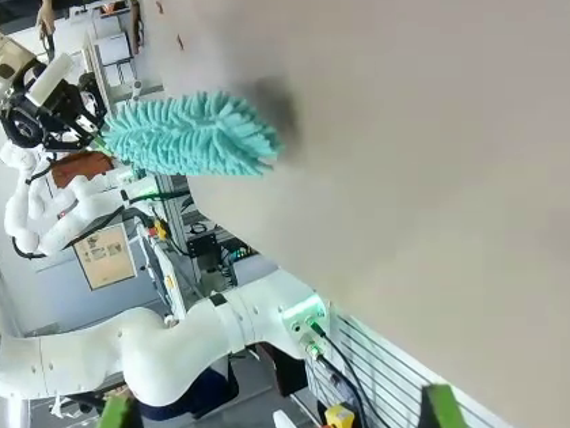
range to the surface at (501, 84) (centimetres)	25.2
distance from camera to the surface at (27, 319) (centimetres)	513.5
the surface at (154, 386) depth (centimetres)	76.0
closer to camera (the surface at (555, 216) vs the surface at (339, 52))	surface at (555, 216)
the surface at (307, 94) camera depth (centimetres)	45.5
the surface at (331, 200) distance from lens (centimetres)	48.0
